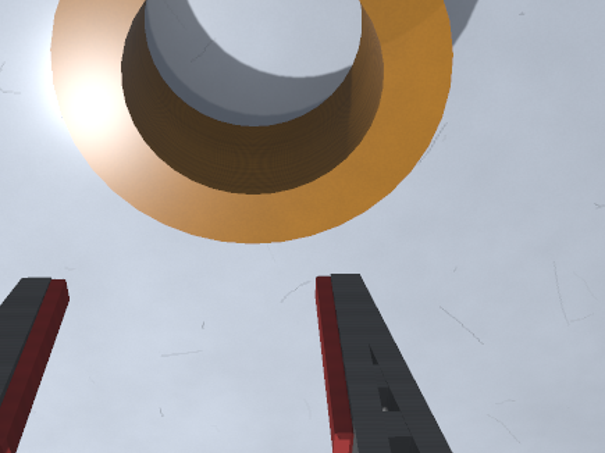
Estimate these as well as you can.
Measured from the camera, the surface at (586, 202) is 11 inches away.
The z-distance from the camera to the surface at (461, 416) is 14 inches.
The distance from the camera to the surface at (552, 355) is 13 inches.
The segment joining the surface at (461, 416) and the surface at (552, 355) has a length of 2 inches.
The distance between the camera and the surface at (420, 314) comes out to 12 inches.
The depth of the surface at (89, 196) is 11 inches.
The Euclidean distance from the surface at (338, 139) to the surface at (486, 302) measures 5 inches.
